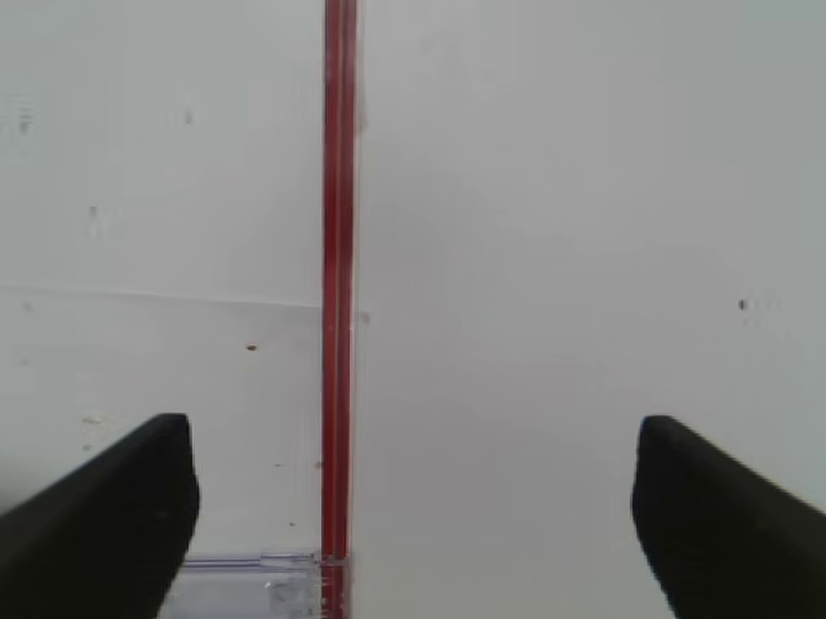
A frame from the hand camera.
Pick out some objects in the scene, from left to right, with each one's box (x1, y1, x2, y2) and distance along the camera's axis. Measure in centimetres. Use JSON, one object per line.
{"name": "clear plastic box", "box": [159, 553, 330, 619], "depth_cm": 26.3}
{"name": "red strip", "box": [323, 0, 358, 619], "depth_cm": 23.5}

